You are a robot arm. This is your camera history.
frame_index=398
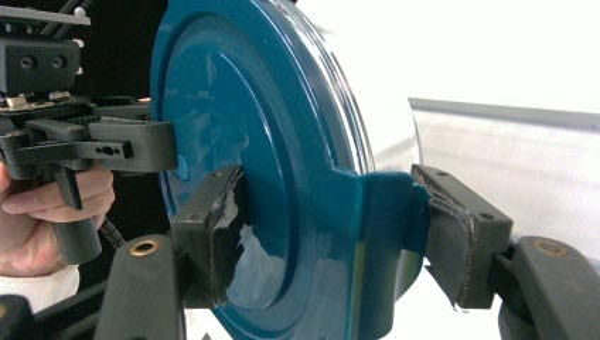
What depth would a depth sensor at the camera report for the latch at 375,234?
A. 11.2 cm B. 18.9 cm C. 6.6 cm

C

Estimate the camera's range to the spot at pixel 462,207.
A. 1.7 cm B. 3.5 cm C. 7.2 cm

C

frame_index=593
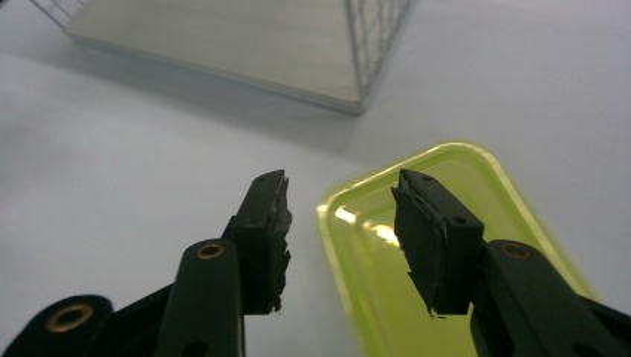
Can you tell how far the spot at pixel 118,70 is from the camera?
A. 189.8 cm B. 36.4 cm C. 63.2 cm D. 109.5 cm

B

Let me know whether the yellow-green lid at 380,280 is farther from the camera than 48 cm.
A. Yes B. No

B

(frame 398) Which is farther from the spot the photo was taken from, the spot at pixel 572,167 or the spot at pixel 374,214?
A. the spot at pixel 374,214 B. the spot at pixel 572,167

B

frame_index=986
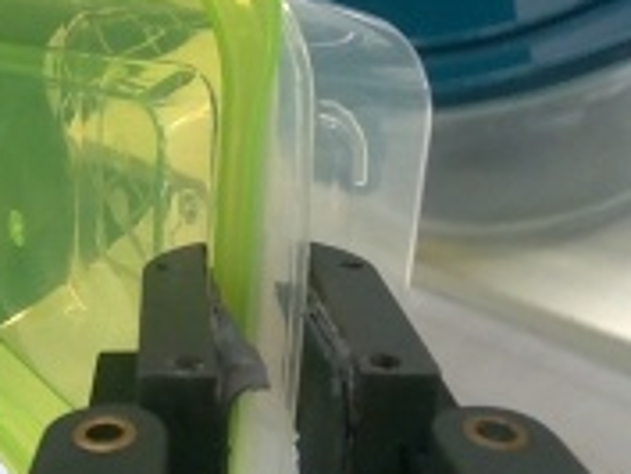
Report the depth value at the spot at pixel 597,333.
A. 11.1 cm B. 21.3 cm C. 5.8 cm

B

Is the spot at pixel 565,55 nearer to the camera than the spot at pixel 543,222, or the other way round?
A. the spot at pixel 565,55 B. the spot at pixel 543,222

A

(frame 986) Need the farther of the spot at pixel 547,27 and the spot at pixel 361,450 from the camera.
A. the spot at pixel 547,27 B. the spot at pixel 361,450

A

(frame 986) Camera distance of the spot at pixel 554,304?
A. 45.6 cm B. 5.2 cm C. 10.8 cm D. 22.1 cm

D

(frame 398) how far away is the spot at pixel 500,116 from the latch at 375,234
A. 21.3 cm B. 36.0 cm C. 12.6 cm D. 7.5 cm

B

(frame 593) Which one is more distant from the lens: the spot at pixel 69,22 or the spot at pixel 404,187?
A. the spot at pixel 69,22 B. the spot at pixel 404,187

A

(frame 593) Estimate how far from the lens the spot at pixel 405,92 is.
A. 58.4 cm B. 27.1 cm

B

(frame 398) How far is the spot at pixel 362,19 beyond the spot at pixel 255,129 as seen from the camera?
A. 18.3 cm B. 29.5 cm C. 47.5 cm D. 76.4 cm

C

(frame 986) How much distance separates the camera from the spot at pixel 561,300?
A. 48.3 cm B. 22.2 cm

B

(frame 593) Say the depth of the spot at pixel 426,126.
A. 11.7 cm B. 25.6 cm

B

